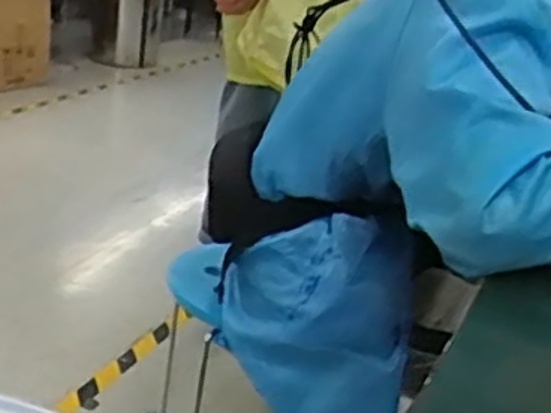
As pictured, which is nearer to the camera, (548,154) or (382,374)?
(548,154)

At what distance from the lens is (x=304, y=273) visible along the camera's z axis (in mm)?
1060

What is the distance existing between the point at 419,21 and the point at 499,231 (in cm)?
24.0

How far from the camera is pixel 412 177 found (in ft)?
2.569

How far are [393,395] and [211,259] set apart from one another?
38.8 centimetres

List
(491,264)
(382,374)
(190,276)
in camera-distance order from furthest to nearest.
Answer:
(190,276), (382,374), (491,264)

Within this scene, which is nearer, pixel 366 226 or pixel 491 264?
pixel 491 264

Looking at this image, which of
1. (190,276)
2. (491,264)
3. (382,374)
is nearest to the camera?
(491,264)

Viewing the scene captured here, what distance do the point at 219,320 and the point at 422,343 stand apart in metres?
0.281

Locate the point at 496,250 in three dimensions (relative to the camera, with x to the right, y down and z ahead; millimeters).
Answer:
(161, 34, 669)

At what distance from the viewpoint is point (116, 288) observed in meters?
2.393

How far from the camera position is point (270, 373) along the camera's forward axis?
113.5 centimetres

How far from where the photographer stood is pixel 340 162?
3.309 feet

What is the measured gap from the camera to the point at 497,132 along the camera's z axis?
70.2 cm

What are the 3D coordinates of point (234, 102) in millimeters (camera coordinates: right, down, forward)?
(-117, -280, 2390)

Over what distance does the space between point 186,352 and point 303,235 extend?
96.6 cm

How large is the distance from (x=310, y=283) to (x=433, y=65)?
0.346 meters

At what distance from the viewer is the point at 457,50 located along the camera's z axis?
2.510 feet

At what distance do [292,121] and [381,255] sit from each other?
7.50 inches

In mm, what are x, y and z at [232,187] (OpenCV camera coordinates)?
(-61, -25, 1215)

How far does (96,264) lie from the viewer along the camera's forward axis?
2.522 metres

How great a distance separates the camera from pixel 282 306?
1.069m
